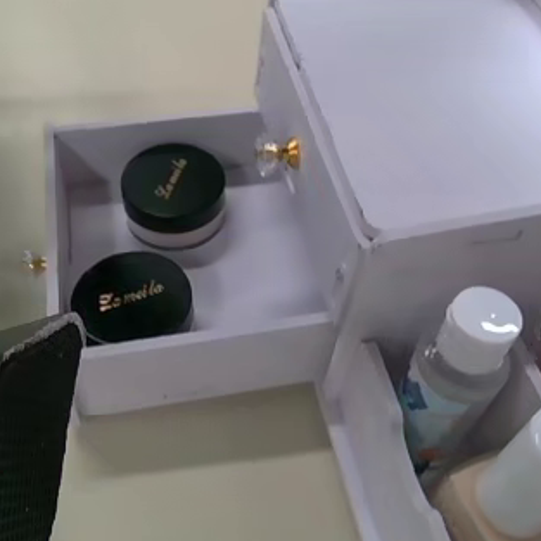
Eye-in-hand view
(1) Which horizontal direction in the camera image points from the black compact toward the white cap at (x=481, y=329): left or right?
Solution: right
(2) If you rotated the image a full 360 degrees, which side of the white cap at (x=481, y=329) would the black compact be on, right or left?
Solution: left
